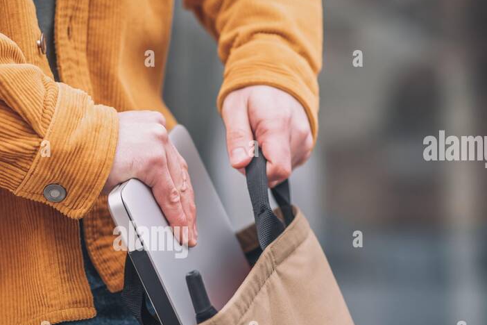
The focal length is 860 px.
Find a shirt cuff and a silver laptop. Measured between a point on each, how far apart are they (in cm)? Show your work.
Shirt cuff: at (72, 153), depth ≈ 76.8 cm
Silver laptop: at (171, 253), depth ≈ 82.0 cm
Offset across the image ≈ 12.5 cm
Depth offset = 82.0 - 76.8 = 5.2 cm
Distance = √(offset across the image² + depth offset²) = √(12.5² + 5.2²) = 13.5 cm
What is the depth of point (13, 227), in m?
0.877
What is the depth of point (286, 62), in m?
0.953
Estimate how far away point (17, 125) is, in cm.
75.6
